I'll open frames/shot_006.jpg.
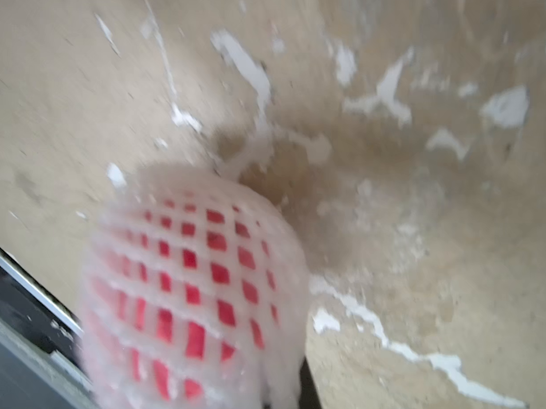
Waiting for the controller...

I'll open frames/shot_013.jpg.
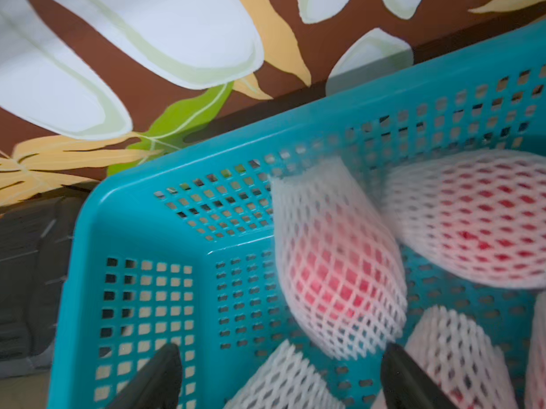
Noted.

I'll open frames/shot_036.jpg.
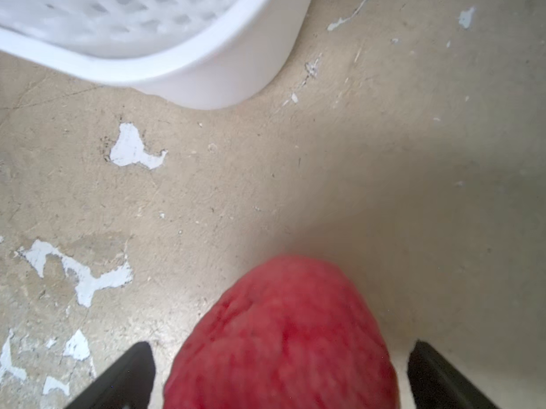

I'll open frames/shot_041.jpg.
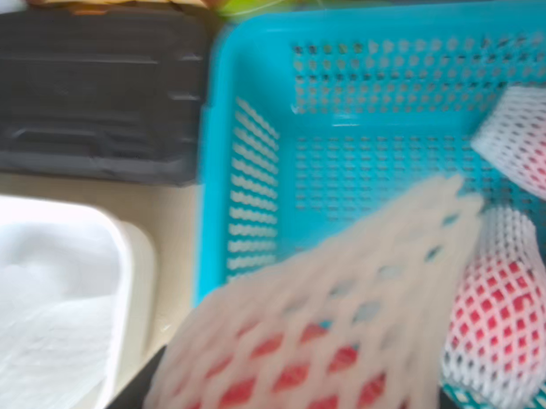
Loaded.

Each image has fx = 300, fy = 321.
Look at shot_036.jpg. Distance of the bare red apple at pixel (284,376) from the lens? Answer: approx. 71 millimeters
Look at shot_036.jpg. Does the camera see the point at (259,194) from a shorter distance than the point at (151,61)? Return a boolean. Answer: false
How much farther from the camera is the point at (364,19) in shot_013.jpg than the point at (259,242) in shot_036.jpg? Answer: 33 millimeters
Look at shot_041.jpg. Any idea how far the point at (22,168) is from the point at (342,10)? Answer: approx. 292 millimeters
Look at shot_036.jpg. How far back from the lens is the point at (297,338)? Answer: approx. 75 millimeters
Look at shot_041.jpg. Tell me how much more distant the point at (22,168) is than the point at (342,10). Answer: approx. 75 millimeters
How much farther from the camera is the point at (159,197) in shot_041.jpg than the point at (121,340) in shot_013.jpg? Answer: 101 millimeters
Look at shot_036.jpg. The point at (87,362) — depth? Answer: approx. 156 millimeters
